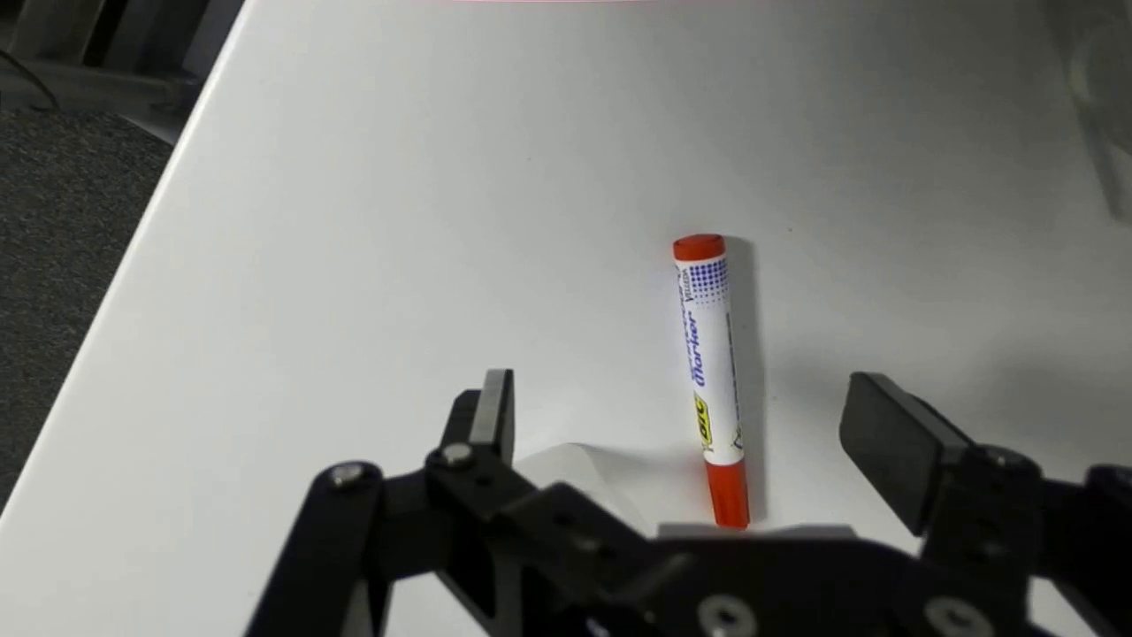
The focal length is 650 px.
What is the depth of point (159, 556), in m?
0.28
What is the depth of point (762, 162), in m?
0.26
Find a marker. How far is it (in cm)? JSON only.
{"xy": [697, 250], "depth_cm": 25.5}
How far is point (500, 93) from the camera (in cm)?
24.0
